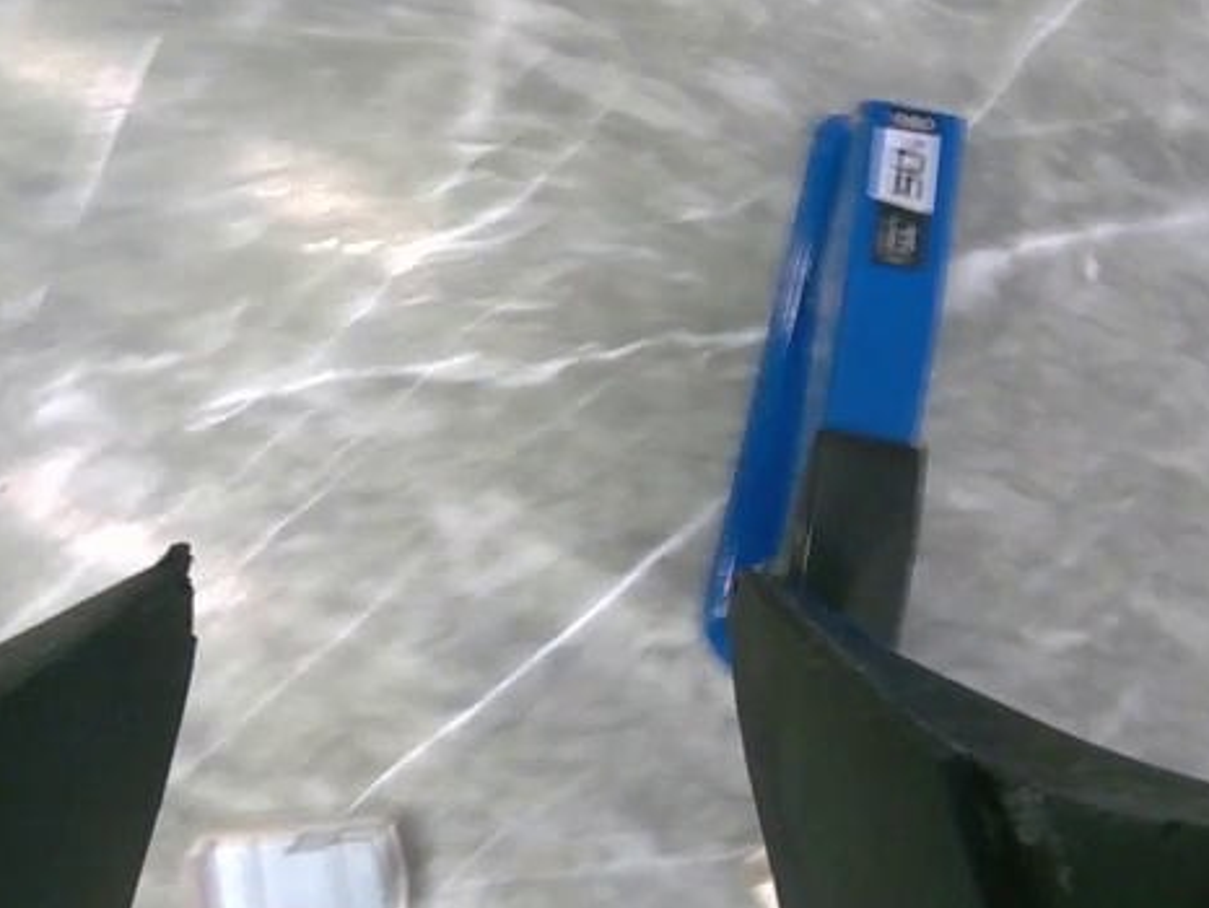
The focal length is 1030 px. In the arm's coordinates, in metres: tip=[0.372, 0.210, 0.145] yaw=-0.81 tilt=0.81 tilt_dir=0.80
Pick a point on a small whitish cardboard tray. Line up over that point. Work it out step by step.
Small whitish cardboard tray: pixel (286, 880)
Going straight down, the gripper lands at: (502, 499)
Gap right in the image ~ -0.060 m
Gap up in the image ~ -0.105 m
Image right, in the arm's axes = (cos(yaw), sin(yaw)) = (cos(-0.81), sin(-0.81)) = (0.689, -0.724)
Image up, in the arm's axes = (-sin(yaw), cos(yaw)) = (0.724, 0.689)
Move = gap right * image right + gap up * image up = -0.060 * (0.689, -0.724) + (-0.105) * (0.724, 0.689) = (-0.117, -0.029) m
Goal = tip + move = (0.372, 0.210) + (-0.117, -0.029) = (0.255, 0.181) m
Distance to move = sqrt((-0.117)**2 + (-0.029)**2) = 0.121 m
Lined up before the move (within 0.02 m)? 0.121 >= 0.02, so no
